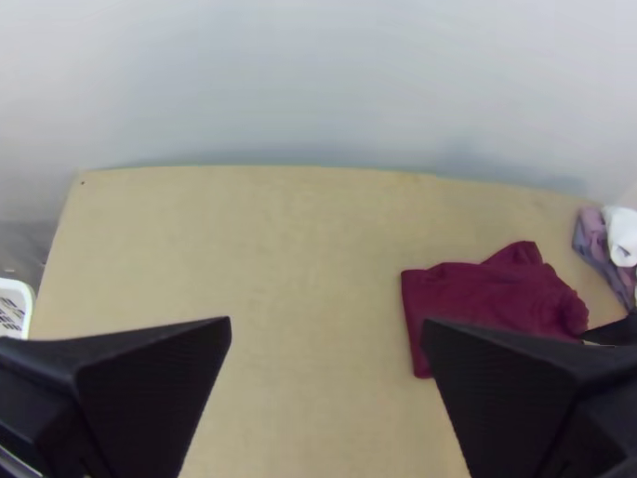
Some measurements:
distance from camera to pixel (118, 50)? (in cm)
The camera is 30.8 centimetres from pixel (118, 50).

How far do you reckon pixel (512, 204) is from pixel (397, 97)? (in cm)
31.2 centimetres

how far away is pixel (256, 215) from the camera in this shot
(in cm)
Its depth is about 45.6 centimetres.

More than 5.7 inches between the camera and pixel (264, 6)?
Yes

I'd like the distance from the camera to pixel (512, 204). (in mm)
It's 539 millimetres away.

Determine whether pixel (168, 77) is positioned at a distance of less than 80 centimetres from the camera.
Yes

